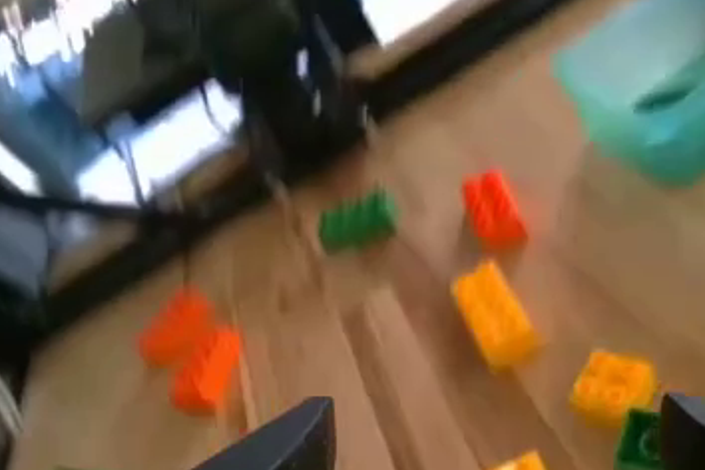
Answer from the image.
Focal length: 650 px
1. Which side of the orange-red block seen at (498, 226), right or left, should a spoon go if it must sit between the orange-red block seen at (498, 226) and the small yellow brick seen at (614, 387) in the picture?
right
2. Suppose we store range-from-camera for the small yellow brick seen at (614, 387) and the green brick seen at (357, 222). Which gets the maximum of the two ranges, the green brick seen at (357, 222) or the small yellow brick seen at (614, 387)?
the green brick
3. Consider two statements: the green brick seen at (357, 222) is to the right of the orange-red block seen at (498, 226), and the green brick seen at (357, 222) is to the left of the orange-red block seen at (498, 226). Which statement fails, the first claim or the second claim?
the first claim
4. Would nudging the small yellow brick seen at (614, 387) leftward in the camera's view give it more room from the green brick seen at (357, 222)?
no
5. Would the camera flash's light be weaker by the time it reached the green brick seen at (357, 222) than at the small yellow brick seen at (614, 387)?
yes
